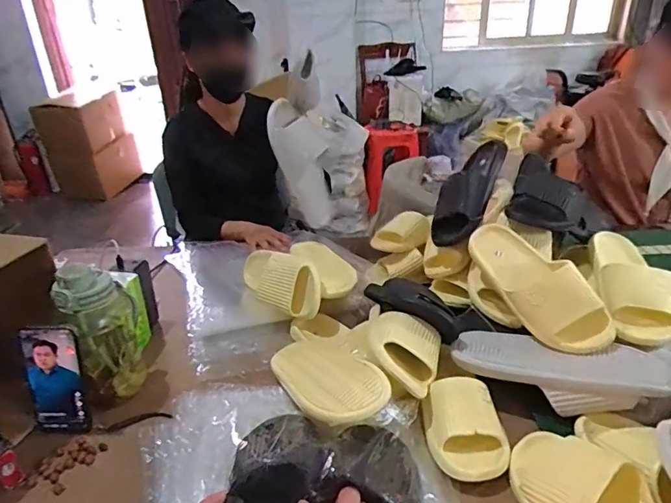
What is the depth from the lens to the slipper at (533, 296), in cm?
73.0
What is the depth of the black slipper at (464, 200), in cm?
90.9
